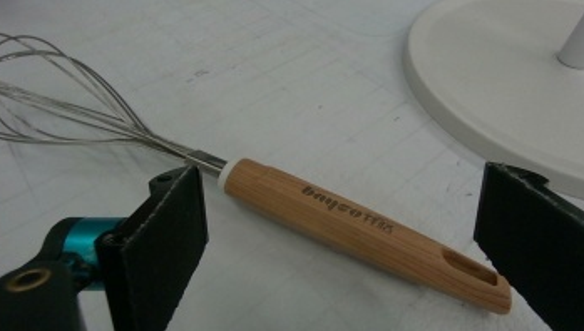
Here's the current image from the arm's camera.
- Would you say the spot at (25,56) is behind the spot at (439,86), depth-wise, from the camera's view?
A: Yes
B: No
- A
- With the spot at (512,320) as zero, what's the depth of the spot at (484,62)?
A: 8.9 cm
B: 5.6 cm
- A
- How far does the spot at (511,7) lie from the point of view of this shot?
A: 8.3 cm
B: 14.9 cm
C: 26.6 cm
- C
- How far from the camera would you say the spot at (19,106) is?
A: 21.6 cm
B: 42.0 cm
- A
